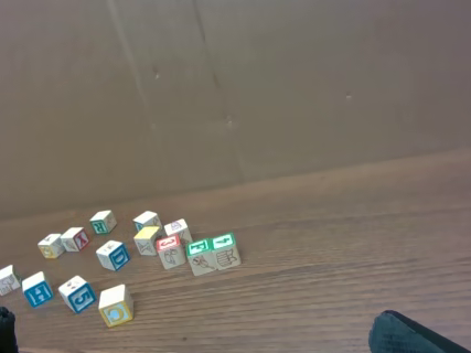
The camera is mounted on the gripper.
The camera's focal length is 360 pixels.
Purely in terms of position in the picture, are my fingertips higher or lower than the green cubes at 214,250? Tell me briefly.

In the picture, the fingertips appear lower than the green cubes at 214,250.

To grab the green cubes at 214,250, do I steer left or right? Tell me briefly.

Hmm, right.

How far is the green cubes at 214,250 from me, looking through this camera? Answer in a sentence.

It's about 42.8 centimetres away.

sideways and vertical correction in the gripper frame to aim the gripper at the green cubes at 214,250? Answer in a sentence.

Shift 1.3 centimetres to the right and 16.5 centimetres down.

